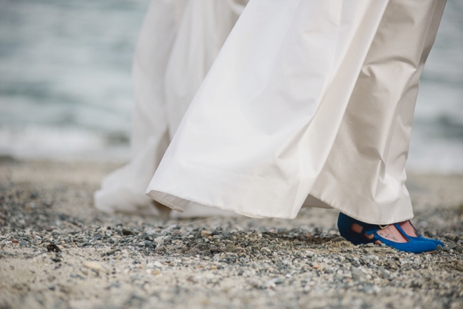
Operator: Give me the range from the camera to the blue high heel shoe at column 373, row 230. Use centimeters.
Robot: Roughly 142 cm.
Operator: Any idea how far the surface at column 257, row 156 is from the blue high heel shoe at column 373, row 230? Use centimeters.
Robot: I'd say 38 cm.
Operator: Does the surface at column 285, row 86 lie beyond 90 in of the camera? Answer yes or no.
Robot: No.
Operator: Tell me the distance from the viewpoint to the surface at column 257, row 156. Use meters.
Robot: Its depth is about 1.20 m.
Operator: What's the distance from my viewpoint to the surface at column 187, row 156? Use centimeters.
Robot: The surface at column 187, row 156 sits about 121 cm away.
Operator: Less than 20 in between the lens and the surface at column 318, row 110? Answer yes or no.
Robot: No.
